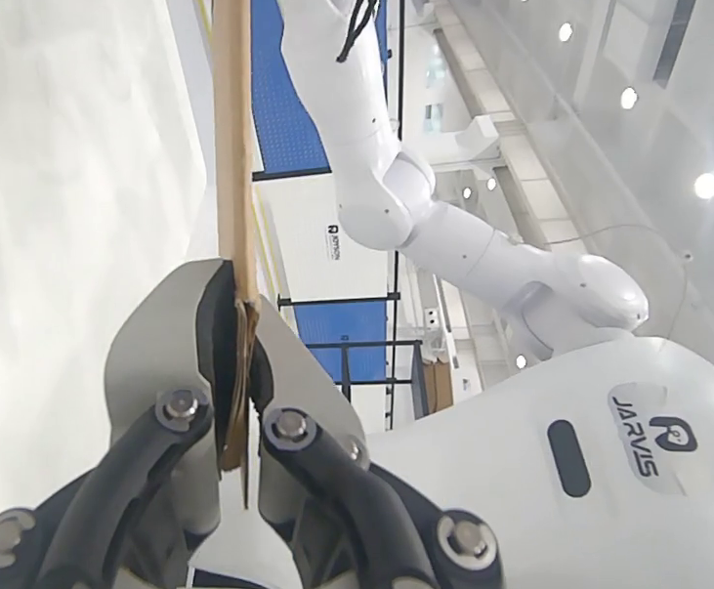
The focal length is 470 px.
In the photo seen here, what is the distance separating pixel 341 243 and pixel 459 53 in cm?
385.8

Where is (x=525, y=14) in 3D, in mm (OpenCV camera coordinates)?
(1929, -3230, 5879)

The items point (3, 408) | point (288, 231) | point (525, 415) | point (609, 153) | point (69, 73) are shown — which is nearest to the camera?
point (3, 408)

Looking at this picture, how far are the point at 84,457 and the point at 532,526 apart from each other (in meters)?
0.382

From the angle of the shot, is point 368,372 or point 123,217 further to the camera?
point 368,372

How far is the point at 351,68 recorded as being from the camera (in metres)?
0.431

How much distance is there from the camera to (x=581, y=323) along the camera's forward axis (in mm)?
623

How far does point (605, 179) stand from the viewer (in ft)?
16.902

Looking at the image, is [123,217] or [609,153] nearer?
[123,217]

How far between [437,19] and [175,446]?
24.349ft

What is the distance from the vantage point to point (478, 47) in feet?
21.204

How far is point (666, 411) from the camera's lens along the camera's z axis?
438 mm

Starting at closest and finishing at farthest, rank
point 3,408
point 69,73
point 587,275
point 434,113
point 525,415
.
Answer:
1. point 3,408
2. point 69,73
3. point 525,415
4. point 587,275
5. point 434,113

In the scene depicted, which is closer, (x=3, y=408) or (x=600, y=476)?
(x=3, y=408)

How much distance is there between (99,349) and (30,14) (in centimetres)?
26.5

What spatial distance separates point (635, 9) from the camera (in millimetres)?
4504

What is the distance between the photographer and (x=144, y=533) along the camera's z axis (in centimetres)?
7.1

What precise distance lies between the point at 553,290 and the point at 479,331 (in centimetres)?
516.2

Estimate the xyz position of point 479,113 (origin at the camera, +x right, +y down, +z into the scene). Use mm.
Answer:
(1482, -2236, 6273)

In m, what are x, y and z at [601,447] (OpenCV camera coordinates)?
(0.200, 0.127, 0.433)

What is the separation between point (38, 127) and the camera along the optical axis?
0.968 ft

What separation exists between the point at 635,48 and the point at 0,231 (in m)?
5.488

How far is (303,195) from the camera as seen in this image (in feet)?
12.275
